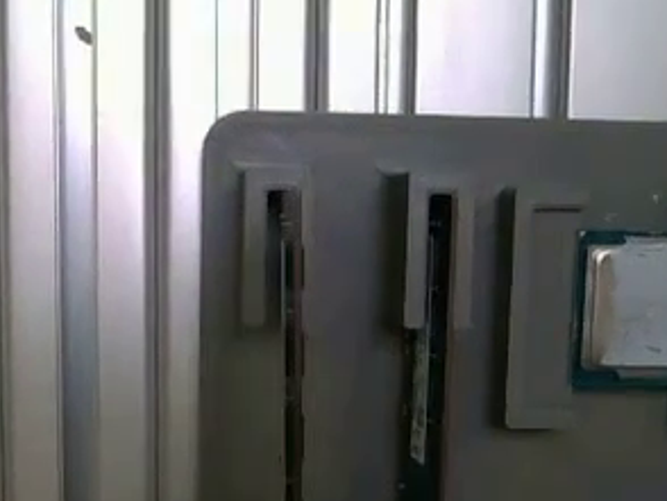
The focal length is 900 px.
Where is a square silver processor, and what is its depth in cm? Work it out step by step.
Position in the image: (647, 284)
Edge pixels: (645, 375), (654, 239)
Span in pixels = √((654 − 645)² + (375 − 239)²) = 136 px
True span ≈ 3.2 cm
Depth = focal length × true span / span in pixels = 900 × 3.2 / 136 = 21.2 cm
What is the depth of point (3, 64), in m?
0.219
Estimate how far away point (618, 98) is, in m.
0.224
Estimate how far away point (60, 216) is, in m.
0.223
